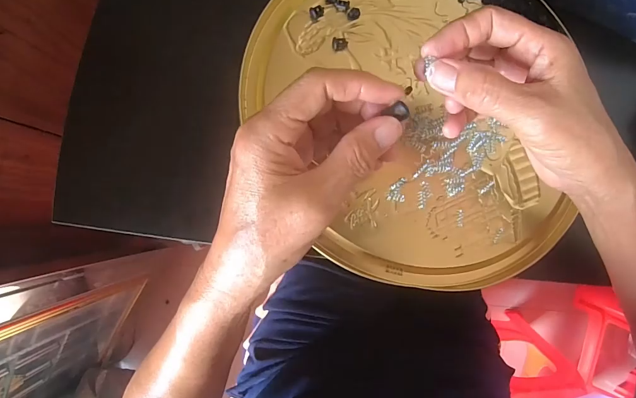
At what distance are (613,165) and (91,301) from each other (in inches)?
29.97

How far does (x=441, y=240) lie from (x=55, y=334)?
62.0 cm

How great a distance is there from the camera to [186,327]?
22.8 centimetres

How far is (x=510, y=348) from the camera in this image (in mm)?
955

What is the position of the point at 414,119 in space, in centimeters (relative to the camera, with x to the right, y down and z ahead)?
(7.2, -6.1, 28.5)

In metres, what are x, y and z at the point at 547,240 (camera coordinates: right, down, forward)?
(0.189, 0.030, 0.280)

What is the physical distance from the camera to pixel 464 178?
0.283 metres

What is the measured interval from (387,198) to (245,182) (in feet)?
0.421

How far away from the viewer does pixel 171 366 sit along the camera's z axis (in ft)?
0.801

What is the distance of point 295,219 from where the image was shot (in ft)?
0.617

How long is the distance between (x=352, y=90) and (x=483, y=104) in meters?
0.065

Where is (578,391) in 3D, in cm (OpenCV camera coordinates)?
(49.7, 35.7, 54.9)

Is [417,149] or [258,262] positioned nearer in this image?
[258,262]

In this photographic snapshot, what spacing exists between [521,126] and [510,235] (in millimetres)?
139

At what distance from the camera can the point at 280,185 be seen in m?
0.189

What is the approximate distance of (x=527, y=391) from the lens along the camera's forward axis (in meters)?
0.543

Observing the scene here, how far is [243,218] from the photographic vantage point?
193mm

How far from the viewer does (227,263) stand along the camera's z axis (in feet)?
0.666

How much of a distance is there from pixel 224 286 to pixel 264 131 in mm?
88

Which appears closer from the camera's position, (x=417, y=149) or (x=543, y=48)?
(x=543, y=48)
